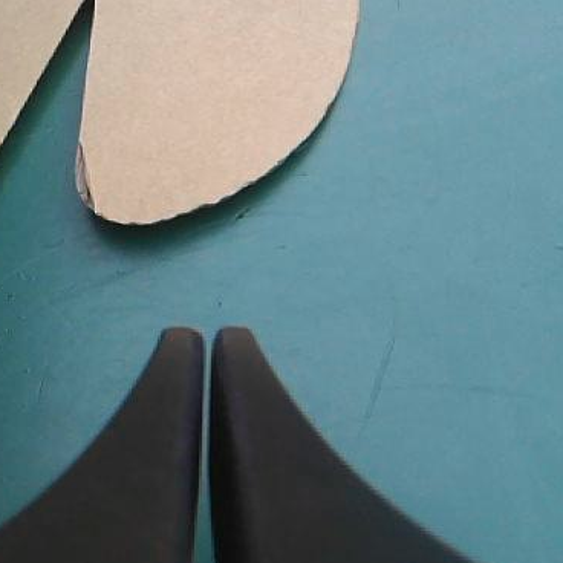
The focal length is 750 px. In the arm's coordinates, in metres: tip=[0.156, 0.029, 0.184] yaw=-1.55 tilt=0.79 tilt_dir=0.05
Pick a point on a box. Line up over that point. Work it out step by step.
Box: at (16, 3)
Where the gripper would land: (207, 434)
Gap right in the picture ≈ -0.065 m
Gap up in the picture ≈ 0.133 m
Picture right, in the arm's axes = (cos(yaw), sin(yaw)) = (cos(-1.55), sin(-1.55)) = (0.021, -1.000)
Picture up, in the arm's axes = (-sin(yaw), cos(yaw)) = (1.000, 0.021)
Move = gap right × picture right + gap up × picture up = -0.065 × (0.021, -1.000) + 0.133 × (1.000, 0.021) = (0.132, 0.068) m
New position = tip + move = (0.156, 0.029) + (0.132, 0.068) = (0.288, 0.097) m
Distance to move = √(0.132² + 0.068²) = 0.148 m
Lined up before the move (within 0.02 m)? 0.148 ≥ 0.02, so no
